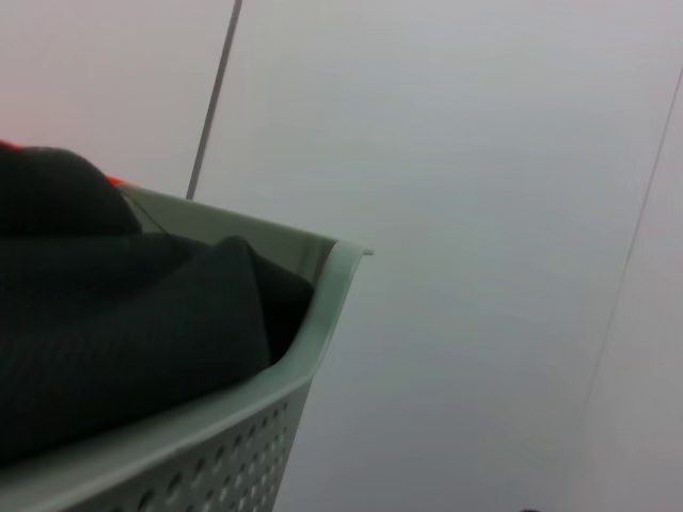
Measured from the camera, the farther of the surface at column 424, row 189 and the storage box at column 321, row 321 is the surface at column 424, row 189.
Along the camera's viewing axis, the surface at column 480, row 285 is 0.530 m out.
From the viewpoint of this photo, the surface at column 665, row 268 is 0.589 m away.
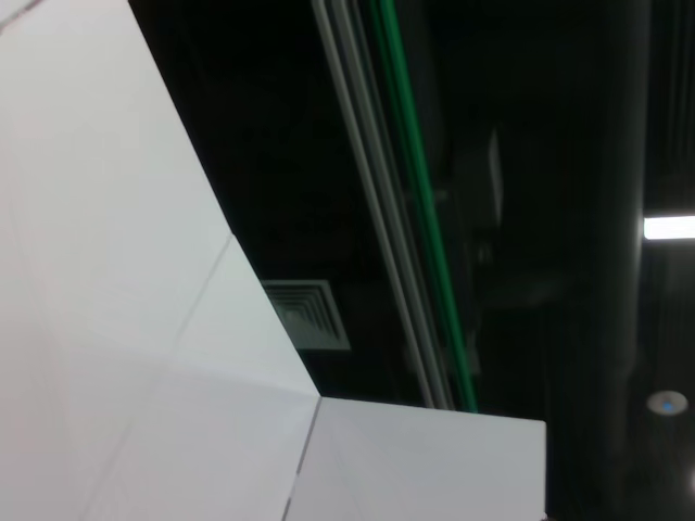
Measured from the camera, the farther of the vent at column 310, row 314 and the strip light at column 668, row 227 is the vent.
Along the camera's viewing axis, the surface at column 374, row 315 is 3.294 m out.
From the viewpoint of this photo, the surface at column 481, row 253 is 3.078 m away.
